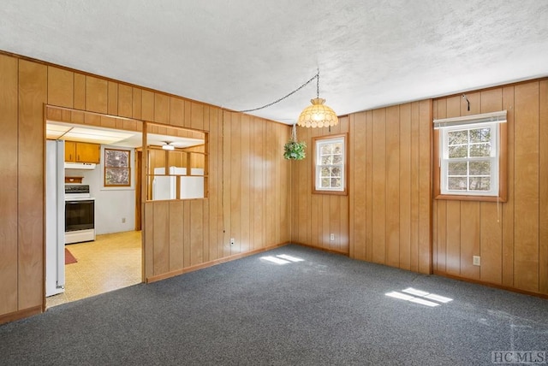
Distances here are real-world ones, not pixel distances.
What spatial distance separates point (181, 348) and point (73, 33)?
2.67 m

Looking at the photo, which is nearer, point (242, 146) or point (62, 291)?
point (62, 291)

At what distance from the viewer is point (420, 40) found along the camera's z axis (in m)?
2.24

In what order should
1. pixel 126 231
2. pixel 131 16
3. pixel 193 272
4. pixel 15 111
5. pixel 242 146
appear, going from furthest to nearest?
pixel 126 231 > pixel 242 146 > pixel 193 272 > pixel 15 111 > pixel 131 16

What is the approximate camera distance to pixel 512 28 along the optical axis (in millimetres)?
2059

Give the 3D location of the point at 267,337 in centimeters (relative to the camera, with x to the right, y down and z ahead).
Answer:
(-5, 131, 227)

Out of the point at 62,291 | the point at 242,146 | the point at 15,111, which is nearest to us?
the point at 15,111

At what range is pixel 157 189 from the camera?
5758 millimetres

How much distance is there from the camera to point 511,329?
2.39 m

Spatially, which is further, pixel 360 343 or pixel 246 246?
pixel 246 246

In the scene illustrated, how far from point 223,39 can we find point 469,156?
11.2 ft

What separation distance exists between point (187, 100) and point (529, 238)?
15.3 feet

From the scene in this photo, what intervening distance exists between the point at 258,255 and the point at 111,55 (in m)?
3.59

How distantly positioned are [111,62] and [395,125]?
380cm

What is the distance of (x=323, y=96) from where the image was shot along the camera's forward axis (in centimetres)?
367

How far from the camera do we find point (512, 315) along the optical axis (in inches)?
104

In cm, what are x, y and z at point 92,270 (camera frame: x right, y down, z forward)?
(-263, 127, 389)

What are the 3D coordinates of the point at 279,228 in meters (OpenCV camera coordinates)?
(0.11, 0.92, 5.41)

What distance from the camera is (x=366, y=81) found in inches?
125

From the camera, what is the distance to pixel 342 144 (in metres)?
4.93

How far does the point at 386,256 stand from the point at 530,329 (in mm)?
1929

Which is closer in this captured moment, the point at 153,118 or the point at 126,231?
the point at 153,118

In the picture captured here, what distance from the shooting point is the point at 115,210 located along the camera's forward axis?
21.3ft
